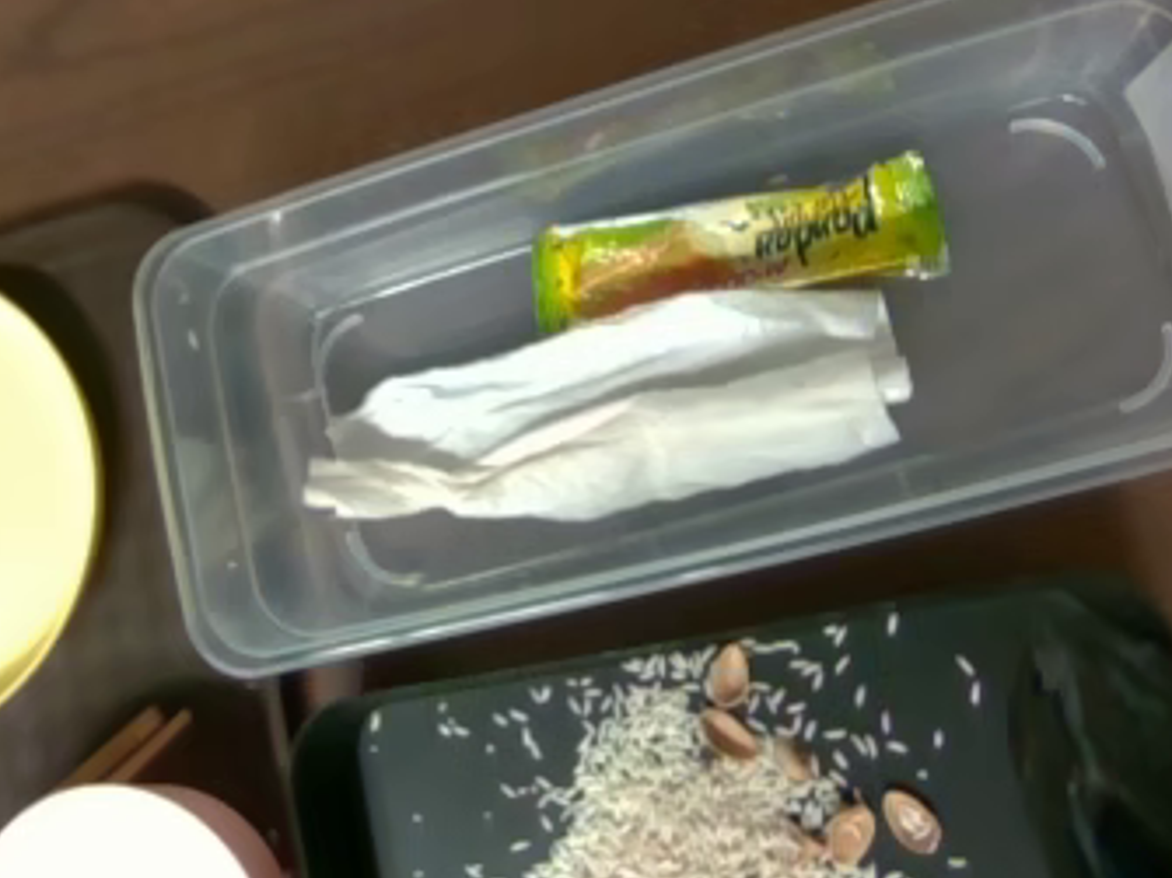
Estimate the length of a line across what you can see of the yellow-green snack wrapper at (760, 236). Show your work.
Physical span ≈ 12.9 cm
Opposite edges: (535, 270), (936, 211)
Apparent span = sqrt((936 - 535)^2 + (270 - 211)^2) = 405 px
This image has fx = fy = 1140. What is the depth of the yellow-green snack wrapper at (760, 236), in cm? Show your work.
Distance from the camera = focal length * physical span / apparent span = 1140 * 12.9 / 405 = 36.3 cm
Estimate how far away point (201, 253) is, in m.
0.352
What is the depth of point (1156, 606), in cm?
34.5
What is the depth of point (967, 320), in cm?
37.0
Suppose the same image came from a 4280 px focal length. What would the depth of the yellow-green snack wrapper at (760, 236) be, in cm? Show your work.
Distance from the camera = focal length * physical span / apparent span = 4280 * 12.9 / 405 = 136.3 cm
